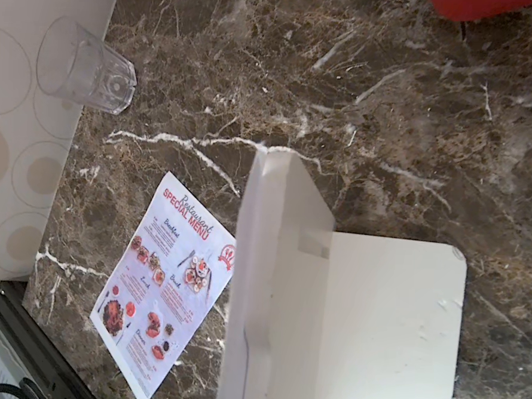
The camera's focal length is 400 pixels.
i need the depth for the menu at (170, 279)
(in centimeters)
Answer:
43.9 centimeters
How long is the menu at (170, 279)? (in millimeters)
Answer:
207 millimeters
